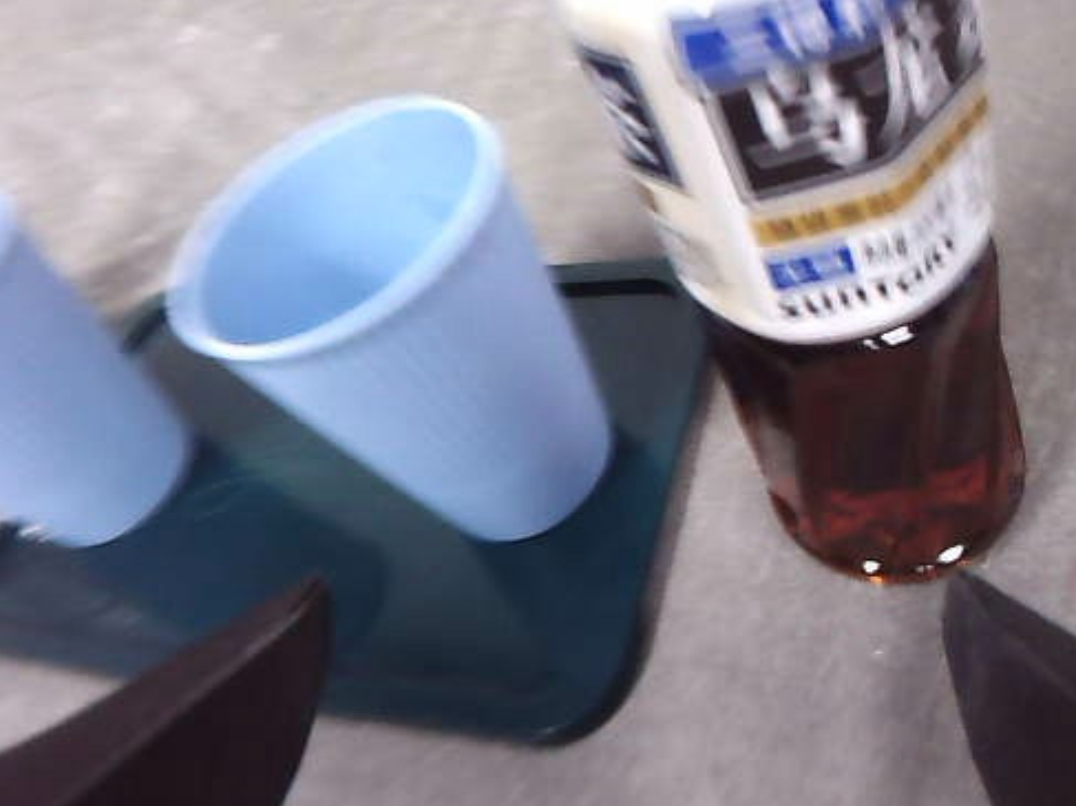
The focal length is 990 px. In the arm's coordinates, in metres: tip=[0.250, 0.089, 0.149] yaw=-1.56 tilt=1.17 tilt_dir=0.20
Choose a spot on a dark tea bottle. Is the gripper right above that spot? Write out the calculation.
Dark tea bottle: pixel (840, 239)
Going straight down, the gripper lands: below the image
Gap right in the image: about 0.032 m
Gap up in the image: about 0.061 m
Image right, in the arm's axes = (cos(yaw), sin(yaw)) = (cos(-1.56), sin(-1.56)) = (0.011, -1.000)
Image up, in the arm's axes = (-sin(yaw), cos(yaw)) = (1.000, 0.011)
Move = gap right * image right + gap up * image up = 0.032 * (0.011, -1.000) + 0.061 * (1.000, 0.011) = (0.061, -0.031) m
Goal = tip + move = (0.250, 0.089) + (0.061, -0.031) = (0.311, 0.058) m
Length of the move = sqrt(0.061^2 + (-0.031)^2) = 0.068 m
Lined up (within 0.02 m)? 0.068 >= 0.02, so no
